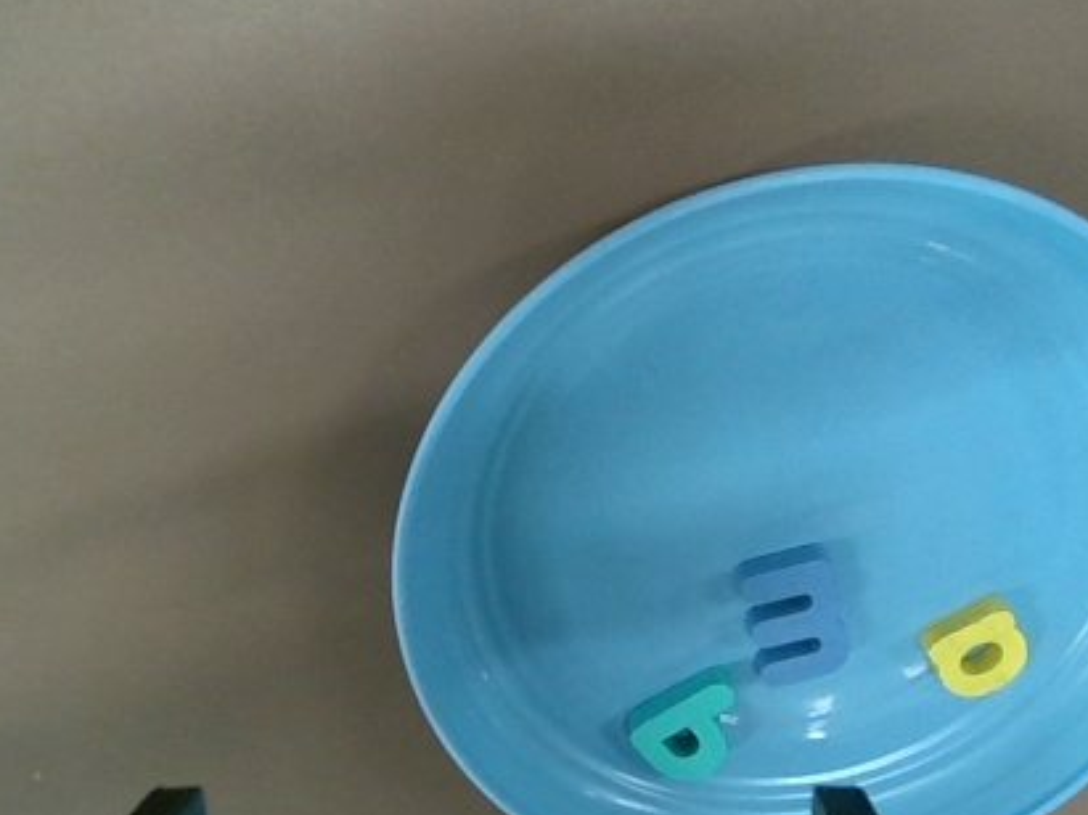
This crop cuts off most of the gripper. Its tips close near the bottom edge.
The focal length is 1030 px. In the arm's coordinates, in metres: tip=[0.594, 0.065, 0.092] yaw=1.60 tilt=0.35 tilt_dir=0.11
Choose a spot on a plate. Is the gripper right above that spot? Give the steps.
Plate: pixel (835, 358)
Where the gripper would land: (521, 520)
Error right in the image ≈ 0.074 m
Error up in the image ≈ 0.037 m
Image right, in the arm's axes = (cos(yaw), sin(yaw)) = (cos(1.60), sin(1.60)) = (-0.029, 1.000)
Image up, in the arm's axes = (-sin(yaw), cos(yaw)) = (-1.000, -0.029)
Move = error right · image right + error up · image up = 0.074 · (-0.029, 1.000) + 0.037 · (-1.000, -0.029) = (-0.039, 0.073) m
New position = tip + move = (0.594, 0.065) + (-0.039, 0.073) = (0.555, 0.138) m
Length of the move = √((-0.039)² + 0.073²) = 0.083 m
Lined up (within 0.02 m)? 0.083 ≥ 0.02, so no
